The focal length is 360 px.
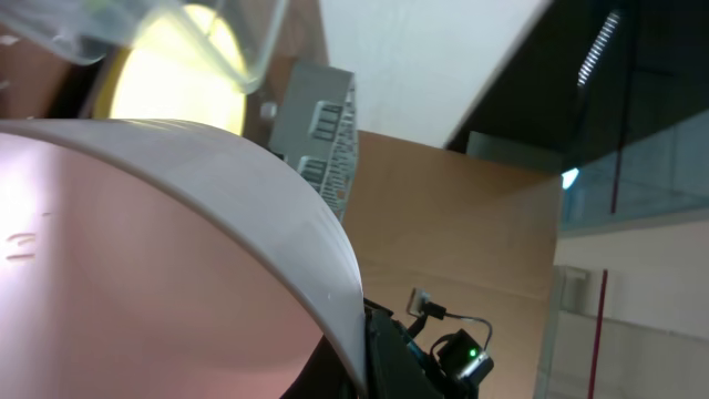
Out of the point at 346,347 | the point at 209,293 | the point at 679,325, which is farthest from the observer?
the point at 679,325

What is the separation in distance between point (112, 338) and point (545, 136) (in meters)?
1.235

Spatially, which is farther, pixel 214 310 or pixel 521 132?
pixel 521 132

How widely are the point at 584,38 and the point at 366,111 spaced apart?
550 mm

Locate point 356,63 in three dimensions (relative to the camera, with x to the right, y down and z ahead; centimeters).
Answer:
(-0.3, -31.2, 82.1)

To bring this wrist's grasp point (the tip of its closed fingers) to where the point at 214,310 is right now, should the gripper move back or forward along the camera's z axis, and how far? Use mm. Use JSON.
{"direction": "forward", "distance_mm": 47}

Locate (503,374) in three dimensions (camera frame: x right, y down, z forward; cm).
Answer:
(44.3, 52.6, 108.2)

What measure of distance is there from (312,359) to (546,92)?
969 millimetres

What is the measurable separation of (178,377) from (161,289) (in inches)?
1.39

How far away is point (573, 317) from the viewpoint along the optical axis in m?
2.883

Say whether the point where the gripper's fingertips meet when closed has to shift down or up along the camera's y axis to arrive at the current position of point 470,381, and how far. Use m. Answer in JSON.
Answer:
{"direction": "down", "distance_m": 0.241}

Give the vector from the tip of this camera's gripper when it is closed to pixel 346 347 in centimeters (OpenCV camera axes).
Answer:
(-0.1, -0.7, -2.9)

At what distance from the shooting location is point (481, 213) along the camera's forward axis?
3.814 ft

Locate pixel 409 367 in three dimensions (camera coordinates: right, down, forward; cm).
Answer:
(0.9, 2.9, 6.3)

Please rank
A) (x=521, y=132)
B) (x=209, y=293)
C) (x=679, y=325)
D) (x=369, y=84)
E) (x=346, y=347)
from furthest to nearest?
(x=679, y=325), (x=521, y=132), (x=369, y=84), (x=209, y=293), (x=346, y=347)

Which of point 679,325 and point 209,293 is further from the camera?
point 679,325

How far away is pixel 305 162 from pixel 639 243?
2656 millimetres

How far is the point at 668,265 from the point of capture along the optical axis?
2233 mm

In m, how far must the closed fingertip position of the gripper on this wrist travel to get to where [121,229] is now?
0.087

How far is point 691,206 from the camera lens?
6.584 ft

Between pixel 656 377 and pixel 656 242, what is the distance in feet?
3.100

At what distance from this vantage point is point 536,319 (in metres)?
1.111

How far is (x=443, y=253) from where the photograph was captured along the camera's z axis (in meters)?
1.140

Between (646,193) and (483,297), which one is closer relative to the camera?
(483,297)

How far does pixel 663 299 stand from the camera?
7.634ft

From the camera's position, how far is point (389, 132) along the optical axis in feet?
3.898

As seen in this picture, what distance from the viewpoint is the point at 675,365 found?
2303 millimetres
